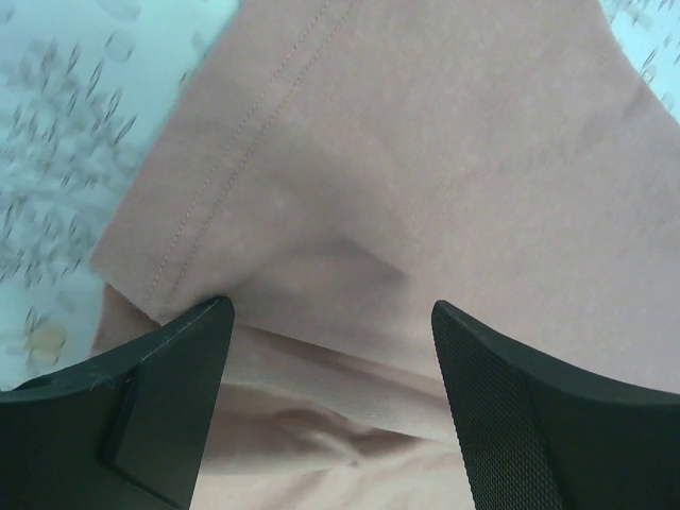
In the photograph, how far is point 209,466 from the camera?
168 mm

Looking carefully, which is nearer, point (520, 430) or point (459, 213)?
point (520, 430)

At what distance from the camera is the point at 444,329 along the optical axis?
132mm

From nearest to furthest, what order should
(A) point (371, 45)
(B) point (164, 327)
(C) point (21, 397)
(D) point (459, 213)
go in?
(C) point (21, 397) < (B) point (164, 327) < (A) point (371, 45) < (D) point (459, 213)

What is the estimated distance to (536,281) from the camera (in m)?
0.185

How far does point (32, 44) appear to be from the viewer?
0.373ft

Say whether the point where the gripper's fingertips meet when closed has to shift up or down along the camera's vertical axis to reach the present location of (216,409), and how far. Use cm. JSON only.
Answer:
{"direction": "down", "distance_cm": 4.3}

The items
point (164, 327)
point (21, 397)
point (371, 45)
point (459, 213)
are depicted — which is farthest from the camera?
point (459, 213)

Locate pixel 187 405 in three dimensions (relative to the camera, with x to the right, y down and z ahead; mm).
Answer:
(-38, 38, 108)

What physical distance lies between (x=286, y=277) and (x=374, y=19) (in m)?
0.092

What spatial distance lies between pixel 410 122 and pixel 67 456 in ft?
0.437

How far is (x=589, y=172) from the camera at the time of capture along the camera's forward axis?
172 mm

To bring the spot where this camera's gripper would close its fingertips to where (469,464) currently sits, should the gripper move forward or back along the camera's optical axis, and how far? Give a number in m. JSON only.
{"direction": "back", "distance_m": 0.041}

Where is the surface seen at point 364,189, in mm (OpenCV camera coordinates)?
(12, -25, 152)

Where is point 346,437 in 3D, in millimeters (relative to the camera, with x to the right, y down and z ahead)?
(7, 80, 187)

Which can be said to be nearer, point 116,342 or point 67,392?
point 67,392

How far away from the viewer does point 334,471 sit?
0.626 feet

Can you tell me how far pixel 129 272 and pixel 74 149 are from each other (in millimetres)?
41

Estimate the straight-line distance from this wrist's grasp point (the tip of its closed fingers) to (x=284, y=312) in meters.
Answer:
0.020

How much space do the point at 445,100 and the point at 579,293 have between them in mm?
115

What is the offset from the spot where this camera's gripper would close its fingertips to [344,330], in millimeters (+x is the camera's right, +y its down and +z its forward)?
(7, 11, 18)

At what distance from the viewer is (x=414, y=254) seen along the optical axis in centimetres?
16.7

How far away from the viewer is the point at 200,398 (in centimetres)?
11.9

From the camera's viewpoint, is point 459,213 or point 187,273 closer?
point 187,273

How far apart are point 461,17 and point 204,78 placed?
87mm

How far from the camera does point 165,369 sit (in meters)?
0.094

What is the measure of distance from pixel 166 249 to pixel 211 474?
0.099m
